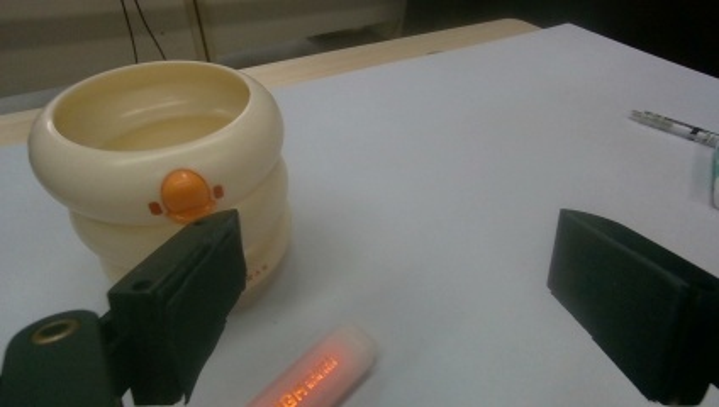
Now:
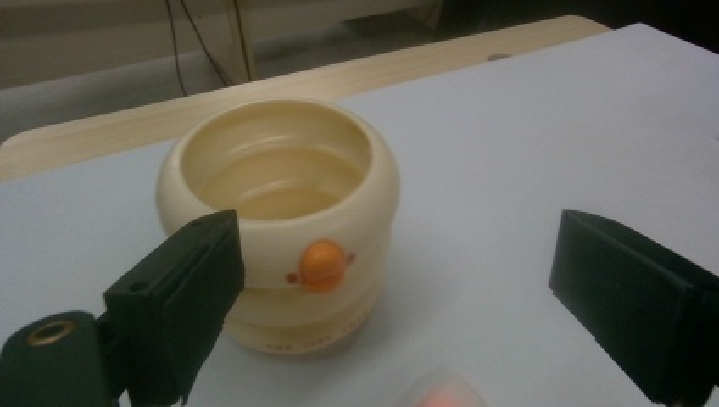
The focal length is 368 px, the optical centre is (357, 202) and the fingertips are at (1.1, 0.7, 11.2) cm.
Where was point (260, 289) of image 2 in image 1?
[129, 223]
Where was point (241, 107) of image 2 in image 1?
[129, 69]
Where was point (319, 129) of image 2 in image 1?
[213, 91]
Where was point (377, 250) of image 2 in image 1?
[257, 190]
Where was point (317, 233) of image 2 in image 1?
[179, 163]
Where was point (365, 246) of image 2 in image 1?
[236, 181]
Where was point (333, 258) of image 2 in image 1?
[194, 187]
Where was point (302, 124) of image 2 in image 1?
[197, 88]
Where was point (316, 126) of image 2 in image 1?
[210, 88]
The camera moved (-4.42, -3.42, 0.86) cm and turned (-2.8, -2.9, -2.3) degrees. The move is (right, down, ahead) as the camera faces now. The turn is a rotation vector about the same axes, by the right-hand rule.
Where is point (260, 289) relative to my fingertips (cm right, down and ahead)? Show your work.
Match in image 1: (129, 223)
Lens distortion: small
Without the rotation = (129, 223) rotated by (2.8, 2.9, 2.3) degrees = (154, 196)
Parallax in x = 154 − 260 = -106 px
Pixels from centre = 154 − 357 = -203 px
Depth = (focal length × move right − pixels from centre × move ahead) ÷ parallax = (368 × (-4.42) − (-203) × 0.86) ÷ (-106) = (-1626.56 − (-174.58)) ÷ (-106) = -1451.98 ÷ (-106) = 13.7 cm
Right of the camera = (x − centre x) × depth ÷ focal length = (260 − 357) × 13.7 ÷ 368 = -3.6 cm
Down from the camera = (y − centre y) × depth ÷ focal length = (289 − 202) × 13.7 ÷ 368 = 3.2 cm
From the fingertips = (right, down, depth) − fingertips = (-3.6, 3.2, 13.7) − (1.1, 0.7, 11.2) = (-4.7, 2.5, 2.5) cm
Is that point where the fingertips would close? no
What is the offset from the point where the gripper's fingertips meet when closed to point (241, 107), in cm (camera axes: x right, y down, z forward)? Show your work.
Match in image 1: (129, 69)
Lens distortion: small
Without the rotation = (129, 69) rotated by (2.8, 2.9, 2.3) degrees = (156, 44)
Parallax in x = 156 − 241 = -85 px
Pixels from centre = 156 − 357 = -201 px
Depth = (focal length × move right − pixels from centre × move ahead) ÷ parallax = (368 × (-4.42) − (-201) × 0.86) ÷ (-85) = (-1626.56 − (-172.86)) ÷ (-85) = -1453.7 ÷ (-85) = 17.1 cm
Right of the camera = (x − centre x) × depth ÷ focal length = (241 − 357) × 17.1 ÷ 368 = -5.4 cm
Down from the camera = (y − centre y) × depth ÷ focal length = (107 − 202) × 17.1 ÷ 368 = -4.4 cm
From the fingertips = (right, down, depth) − fingertips = (-5.4, -4.4, 17.1) − (1.1, 0.7, 11.2) = (-6.5, -5.1, 5.9) cm
Is that point where the fingertips would close? no
